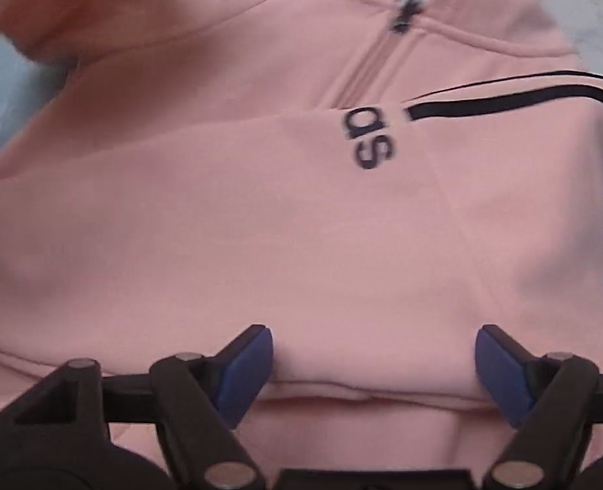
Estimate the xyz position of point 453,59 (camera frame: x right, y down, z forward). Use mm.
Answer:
(82, -104, 249)

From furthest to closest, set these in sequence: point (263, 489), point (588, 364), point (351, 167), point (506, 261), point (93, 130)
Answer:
point (93, 130) → point (351, 167) → point (506, 261) → point (588, 364) → point (263, 489)

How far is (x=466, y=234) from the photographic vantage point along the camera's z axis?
7.41 inches

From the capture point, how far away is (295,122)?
0.763 feet

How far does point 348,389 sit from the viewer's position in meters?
0.172

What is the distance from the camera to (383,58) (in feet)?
0.831

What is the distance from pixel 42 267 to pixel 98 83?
0.139 m

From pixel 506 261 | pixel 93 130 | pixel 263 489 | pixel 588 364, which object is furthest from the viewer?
pixel 93 130

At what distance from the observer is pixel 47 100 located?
12.81 inches

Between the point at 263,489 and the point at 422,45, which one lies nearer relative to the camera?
the point at 263,489

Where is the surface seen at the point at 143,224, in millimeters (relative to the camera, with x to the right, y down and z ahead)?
(-74, -9, 219)

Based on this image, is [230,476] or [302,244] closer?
[230,476]

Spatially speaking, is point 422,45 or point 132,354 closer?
point 132,354

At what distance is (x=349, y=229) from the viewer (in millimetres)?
204

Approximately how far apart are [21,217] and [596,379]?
0.822 ft

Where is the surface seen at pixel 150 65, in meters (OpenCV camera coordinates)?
(-0.100, -0.112, 0.289)

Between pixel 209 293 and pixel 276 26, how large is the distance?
0.173 m

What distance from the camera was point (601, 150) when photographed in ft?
0.667

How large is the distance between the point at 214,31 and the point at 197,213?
5.53 inches

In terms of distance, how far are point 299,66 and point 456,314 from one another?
0.163m

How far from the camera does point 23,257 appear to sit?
8.39 inches

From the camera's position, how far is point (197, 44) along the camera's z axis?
11.31 inches

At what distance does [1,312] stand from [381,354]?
177 millimetres
